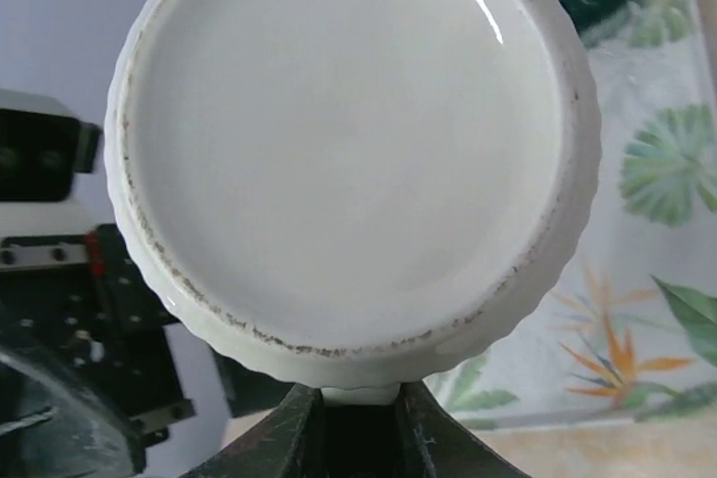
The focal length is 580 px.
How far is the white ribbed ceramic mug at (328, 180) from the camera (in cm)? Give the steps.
Actual size ~ 8.0 cm
Edge pixels: (109, 180), (596, 180)
Apparent size = 596 - 109 = 487 px
Depth = focal length * actual size / apparent size = 580 * 8.0 / 487 = 9.5 cm
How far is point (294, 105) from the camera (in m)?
0.098
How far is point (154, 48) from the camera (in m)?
0.095
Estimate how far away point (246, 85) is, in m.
0.098
